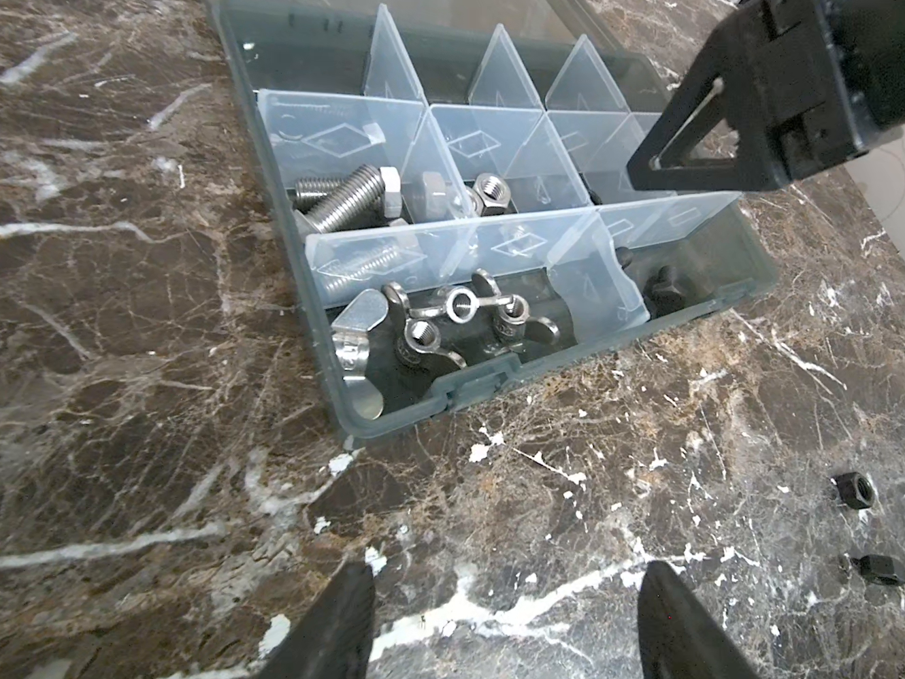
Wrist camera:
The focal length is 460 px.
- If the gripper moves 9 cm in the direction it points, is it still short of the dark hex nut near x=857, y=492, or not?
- yes
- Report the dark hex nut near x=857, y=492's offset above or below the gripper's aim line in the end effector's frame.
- down 15.1 cm
